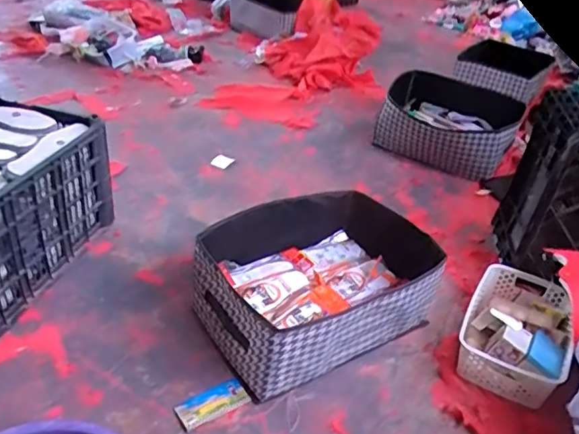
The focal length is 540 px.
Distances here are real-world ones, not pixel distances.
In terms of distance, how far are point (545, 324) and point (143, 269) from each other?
84.5cm

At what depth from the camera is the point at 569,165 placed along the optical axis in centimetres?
107.4

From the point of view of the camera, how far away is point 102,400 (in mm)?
935

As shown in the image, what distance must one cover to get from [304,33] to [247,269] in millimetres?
1565

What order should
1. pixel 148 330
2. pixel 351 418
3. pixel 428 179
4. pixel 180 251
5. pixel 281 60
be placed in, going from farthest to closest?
1. pixel 281 60
2. pixel 428 179
3. pixel 180 251
4. pixel 148 330
5. pixel 351 418

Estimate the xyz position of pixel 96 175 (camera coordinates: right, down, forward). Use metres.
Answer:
(-0.426, -0.091, 1.196)

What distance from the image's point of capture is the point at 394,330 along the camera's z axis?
3.476 feet

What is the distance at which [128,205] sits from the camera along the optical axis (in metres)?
1.39

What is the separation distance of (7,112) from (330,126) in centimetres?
99.4

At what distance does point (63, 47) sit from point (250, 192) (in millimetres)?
1205

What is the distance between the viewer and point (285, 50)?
2280 millimetres

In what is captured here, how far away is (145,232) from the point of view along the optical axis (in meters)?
1.29

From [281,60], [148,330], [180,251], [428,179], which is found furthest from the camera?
[281,60]

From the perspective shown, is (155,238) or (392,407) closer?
(392,407)

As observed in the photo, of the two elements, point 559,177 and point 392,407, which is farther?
point 559,177

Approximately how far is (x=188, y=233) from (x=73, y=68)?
1.05 m

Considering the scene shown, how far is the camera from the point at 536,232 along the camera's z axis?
116.8 cm

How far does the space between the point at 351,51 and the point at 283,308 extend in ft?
5.95

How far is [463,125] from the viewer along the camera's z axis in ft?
6.11

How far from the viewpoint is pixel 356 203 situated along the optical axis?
1.24m

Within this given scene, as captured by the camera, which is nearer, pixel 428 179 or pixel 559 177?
pixel 559 177

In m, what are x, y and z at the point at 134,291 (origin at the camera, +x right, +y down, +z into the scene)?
(-0.331, 0.160, 1.158)

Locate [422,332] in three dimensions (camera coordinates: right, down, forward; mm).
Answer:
(280, 244, 1134)
